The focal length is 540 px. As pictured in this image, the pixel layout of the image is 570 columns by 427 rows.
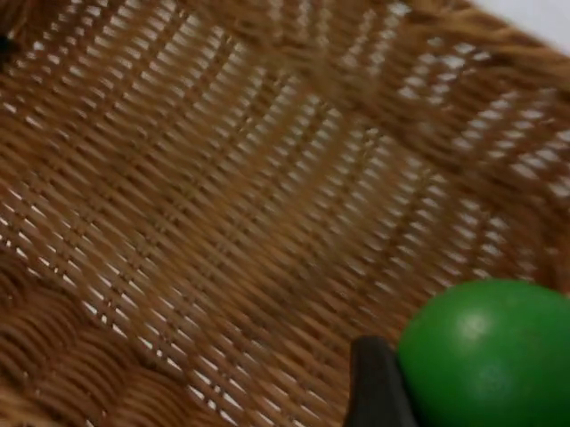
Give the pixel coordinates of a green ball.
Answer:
(484, 352)

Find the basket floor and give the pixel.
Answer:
(223, 205)

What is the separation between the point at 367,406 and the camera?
0.286 feet

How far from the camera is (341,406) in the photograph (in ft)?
0.81
